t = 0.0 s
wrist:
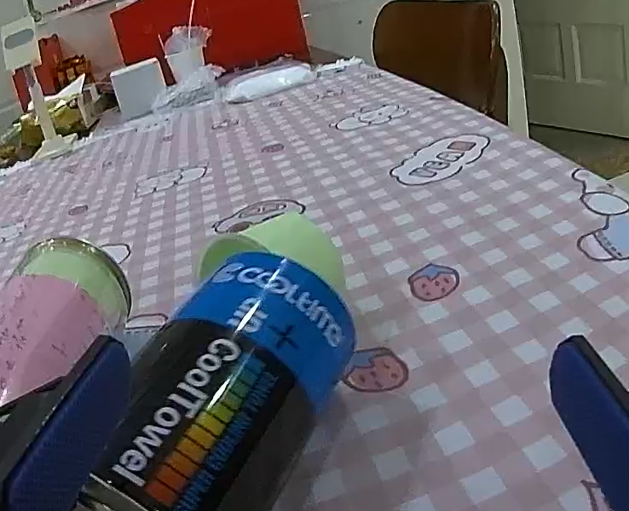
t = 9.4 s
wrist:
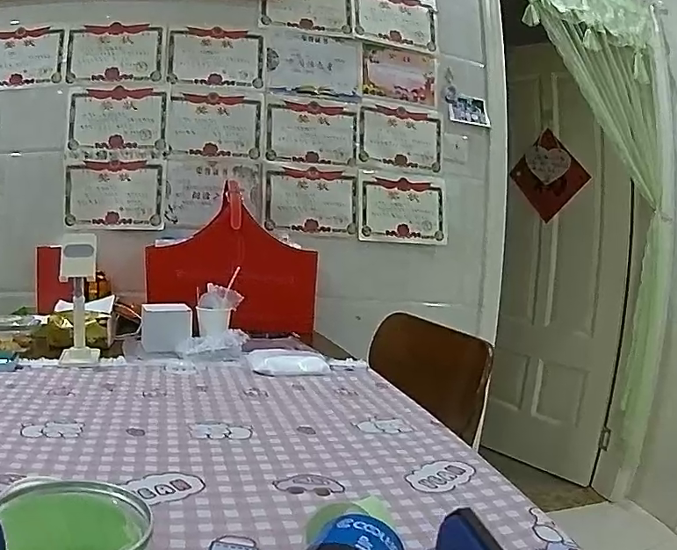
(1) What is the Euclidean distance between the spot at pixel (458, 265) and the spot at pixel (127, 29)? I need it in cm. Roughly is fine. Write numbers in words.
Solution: One hundred twenty centimetres.
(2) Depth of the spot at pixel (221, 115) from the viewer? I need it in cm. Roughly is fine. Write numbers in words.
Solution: One hundred forty-four centimetres.
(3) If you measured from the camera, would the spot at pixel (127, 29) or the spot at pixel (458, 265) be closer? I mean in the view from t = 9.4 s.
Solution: The spot at pixel (127, 29).
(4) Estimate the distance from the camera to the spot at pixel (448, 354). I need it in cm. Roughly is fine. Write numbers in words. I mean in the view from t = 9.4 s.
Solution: One hundred three centimetres.
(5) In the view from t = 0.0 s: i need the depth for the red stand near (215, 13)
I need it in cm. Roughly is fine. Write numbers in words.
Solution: One hundred three centimetres.
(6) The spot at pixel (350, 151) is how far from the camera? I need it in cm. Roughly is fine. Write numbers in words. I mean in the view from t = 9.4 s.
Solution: One hundred fifty-six centimetres.
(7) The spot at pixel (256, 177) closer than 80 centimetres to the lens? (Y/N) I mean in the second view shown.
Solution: N.
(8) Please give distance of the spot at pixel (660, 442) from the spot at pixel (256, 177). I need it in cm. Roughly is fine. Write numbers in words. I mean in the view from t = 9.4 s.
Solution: One hundred ninety-two centimetres.
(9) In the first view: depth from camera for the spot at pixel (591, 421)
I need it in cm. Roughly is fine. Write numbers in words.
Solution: Nine centimetres.
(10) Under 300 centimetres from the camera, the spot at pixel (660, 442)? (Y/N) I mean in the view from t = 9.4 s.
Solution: Y.
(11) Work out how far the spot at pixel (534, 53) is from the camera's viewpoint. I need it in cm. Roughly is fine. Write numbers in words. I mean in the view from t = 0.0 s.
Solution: Two hundred sixteen centimetres.
